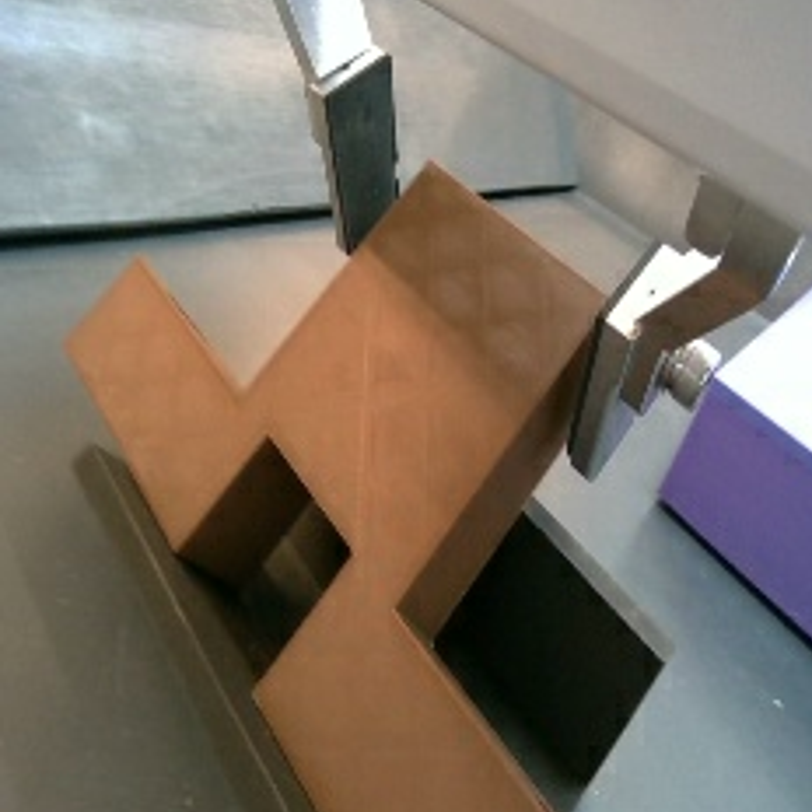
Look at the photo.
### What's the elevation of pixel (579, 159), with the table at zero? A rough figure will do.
Its height is 2 cm.

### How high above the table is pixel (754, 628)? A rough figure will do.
It's 0 cm up.

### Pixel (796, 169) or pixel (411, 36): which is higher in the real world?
It's pixel (796, 169).

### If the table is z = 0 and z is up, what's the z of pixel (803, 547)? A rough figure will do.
Its height is 3 cm.

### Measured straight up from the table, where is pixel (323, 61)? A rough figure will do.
Its height is 10 cm.

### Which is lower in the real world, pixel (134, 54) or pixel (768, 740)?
Pixel (768, 740) is lower.

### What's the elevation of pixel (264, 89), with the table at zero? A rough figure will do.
Its height is 4 cm.

